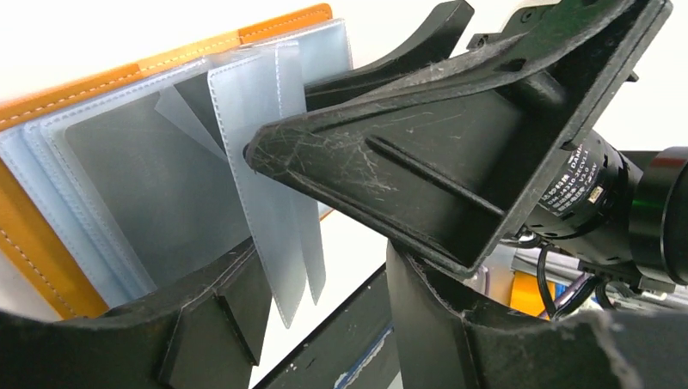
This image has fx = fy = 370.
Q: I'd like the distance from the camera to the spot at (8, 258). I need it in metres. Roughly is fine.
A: 0.10 metres.
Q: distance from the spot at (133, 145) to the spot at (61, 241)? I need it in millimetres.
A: 36 millimetres.
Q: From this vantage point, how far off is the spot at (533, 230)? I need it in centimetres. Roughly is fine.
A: 18 centimetres.
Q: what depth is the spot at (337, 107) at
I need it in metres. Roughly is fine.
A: 0.11 metres.
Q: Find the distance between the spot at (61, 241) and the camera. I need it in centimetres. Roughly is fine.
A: 11 centimetres.
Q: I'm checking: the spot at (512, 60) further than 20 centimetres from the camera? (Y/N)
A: N.
